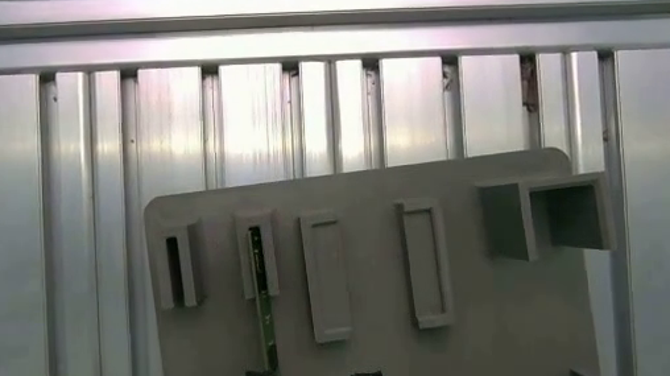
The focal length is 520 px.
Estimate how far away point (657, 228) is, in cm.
25.8
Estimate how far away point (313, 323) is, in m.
0.238
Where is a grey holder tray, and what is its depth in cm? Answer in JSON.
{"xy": [433, 275], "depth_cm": 23.9}
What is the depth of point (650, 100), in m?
0.260
